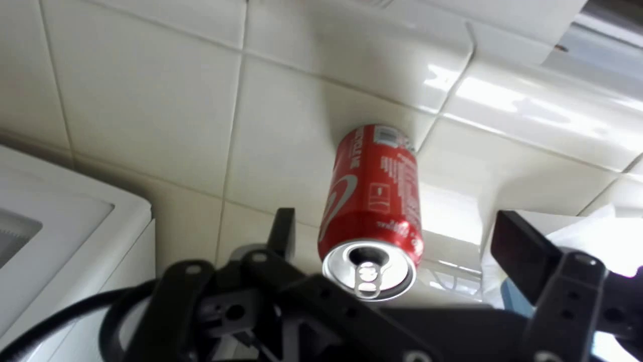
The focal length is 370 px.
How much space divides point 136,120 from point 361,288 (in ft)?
0.798

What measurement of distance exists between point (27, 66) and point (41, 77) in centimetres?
1.2

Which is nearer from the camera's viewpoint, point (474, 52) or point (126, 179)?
point (474, 52)

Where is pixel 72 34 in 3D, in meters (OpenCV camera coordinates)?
(-0.191, -0.112, 0.280)

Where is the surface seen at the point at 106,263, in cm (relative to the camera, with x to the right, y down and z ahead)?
(-18.3, 6.8, 31.0)

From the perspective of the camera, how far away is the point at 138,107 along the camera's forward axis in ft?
1.031

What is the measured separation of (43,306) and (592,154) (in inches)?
16.45

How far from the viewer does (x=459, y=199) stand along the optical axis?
1.064 ft

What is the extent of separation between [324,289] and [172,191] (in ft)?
1.049

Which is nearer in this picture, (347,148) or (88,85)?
(347,148)

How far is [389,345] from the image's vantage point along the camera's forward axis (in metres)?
0.073

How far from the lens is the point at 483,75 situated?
253mm

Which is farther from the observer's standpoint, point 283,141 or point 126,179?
point 126,179

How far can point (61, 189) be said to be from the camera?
34.0 centimetres

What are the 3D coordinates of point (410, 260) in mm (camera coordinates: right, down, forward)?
(48, 44, 205)

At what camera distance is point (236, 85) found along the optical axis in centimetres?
28.7

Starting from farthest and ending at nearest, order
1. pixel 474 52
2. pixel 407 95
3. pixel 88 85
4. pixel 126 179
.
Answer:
pixel 126 179
pixel 88 85
pixel 407 95
pixel 474 52

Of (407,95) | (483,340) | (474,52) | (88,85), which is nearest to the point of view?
(483,340)

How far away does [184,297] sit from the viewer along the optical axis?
0.314 feet

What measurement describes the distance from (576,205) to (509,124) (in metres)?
0.103

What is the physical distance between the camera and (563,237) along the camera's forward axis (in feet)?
1.025

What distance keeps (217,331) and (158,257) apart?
37.9cm

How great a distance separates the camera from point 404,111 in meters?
0.280
